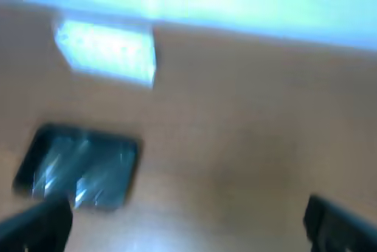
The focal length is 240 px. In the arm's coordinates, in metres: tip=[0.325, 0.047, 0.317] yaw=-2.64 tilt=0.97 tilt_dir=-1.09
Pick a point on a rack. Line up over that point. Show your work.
Rack: pixel (105, 51)
Where the gripper would land: (179, 246)
Gap right in the picture ≈ -0.150 m
Gap up in the picture ≈ 0.321 m
Picture right, in the arm's axes = (cos(yaw), sin(yaw)) = (cos(-2.64), sin(-2.64)) = (-0.877, -0.481)
Picture up, in the arm's axes = (-sin(yaw), cos(yaw)) = (0.481, -0.877)
Move = gap right × picture right + gap up × picture up = -0.150 × (-0.877, -0.481) + 0.321 × (0.481, -0.877) = (0.286, -0.209) m
Target = tip + move = (0.325, 0.047) + (0.286, -0.209) = (0.611, -0.162) m
Length of the move = √(0.286² + (-0.209)²) = 0.354 m
Lined up before moving (within 0.02 m)? 0.354 ≥ 0.02, so no
